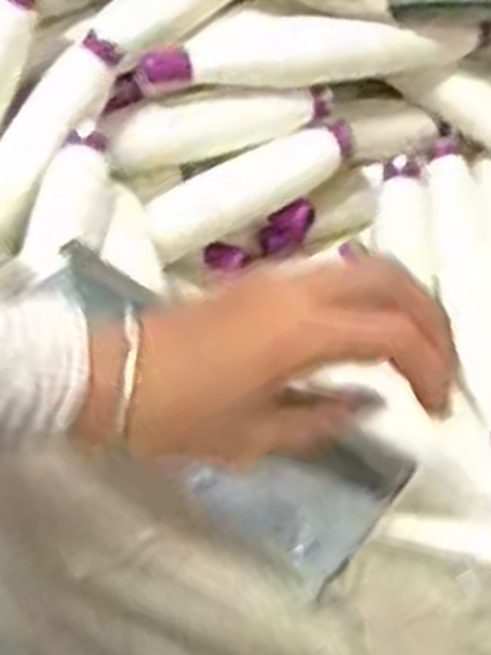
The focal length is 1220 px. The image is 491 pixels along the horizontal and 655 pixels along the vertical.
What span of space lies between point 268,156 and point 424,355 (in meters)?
0.276

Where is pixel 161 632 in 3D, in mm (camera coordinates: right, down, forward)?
(-37, 136, 538)

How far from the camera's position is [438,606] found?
492 mm

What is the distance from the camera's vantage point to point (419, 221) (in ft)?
2.304

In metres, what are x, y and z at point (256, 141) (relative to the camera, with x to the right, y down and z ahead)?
(0.006, -0.104, 0.687)

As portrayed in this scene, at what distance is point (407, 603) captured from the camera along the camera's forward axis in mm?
491

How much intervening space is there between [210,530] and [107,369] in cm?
13.1

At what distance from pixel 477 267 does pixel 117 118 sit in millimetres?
221

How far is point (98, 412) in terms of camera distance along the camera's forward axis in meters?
0.416

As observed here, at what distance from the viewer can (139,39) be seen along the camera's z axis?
2.210 feet

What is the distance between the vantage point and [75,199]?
0.616 metres

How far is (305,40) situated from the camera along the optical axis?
27.11 inches

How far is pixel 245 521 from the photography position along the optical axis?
51.9 centimetres

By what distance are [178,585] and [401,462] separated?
0.357 feet

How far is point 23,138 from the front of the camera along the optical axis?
0.629 metres

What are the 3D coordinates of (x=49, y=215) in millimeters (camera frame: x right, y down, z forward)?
(-99, -56, 612)
